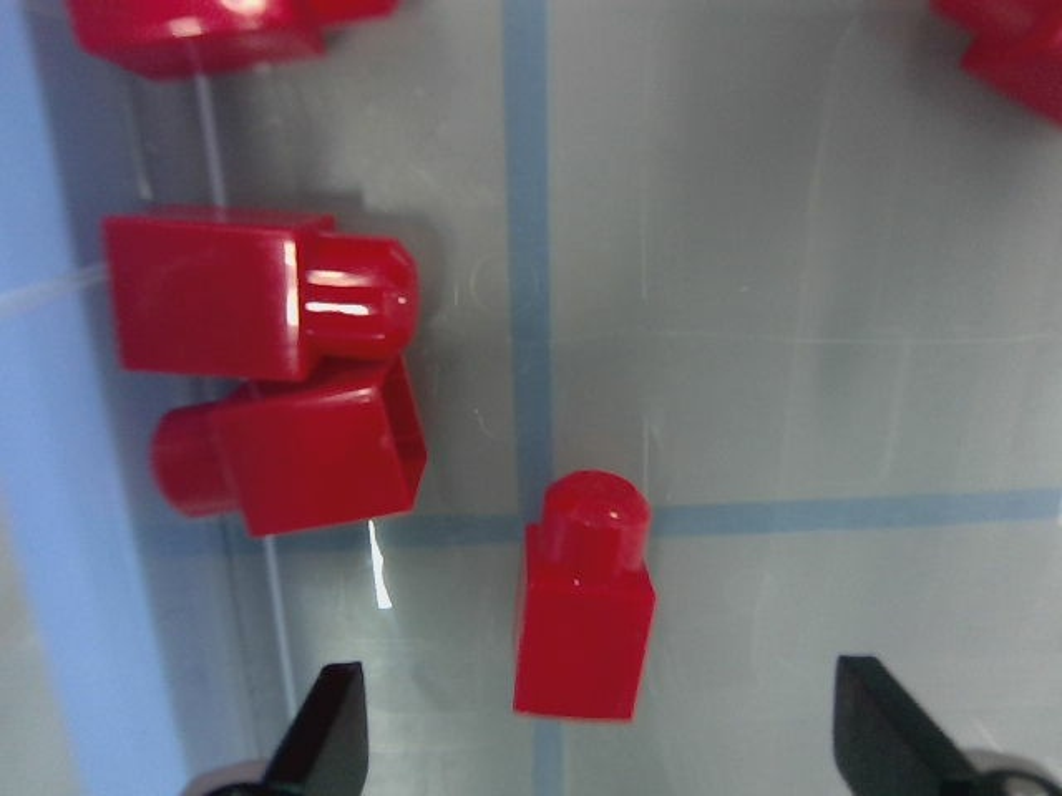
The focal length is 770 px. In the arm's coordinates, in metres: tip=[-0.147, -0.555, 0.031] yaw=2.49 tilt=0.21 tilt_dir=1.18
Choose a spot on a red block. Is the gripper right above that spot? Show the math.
Red block: pixel (588, 597)
Going straight down, the gripper lands at: (583, 616)
Error right in the image ≈ 0.001 m
Error up in the image ≈ 0.005 m
Image right, in the arm's axes = (cos(yaw), sin(yaw)) = (cos(2.49), sin(2.49)) = (-0.795, 0.606)
Image up, in the arm's axes = (-sin(yaw), cos(yaw)) = (-0.606, -0.795)
Move = error right × image right + error up × image up = 0.001 × (-0.795, 0.606) + 0.005 × (-0.606, -0.795) = (-0.004, -0.003) m
Target = tip + move = (-0.147, -0.555) + (-0.004, -0.003) = (-0.151, -0.558) m
Length of the move = √((-0.004)² + (-0.003)²) = 0.005 m
Lined up (within 0.02 m)? 0.005 < 0.02, so yes
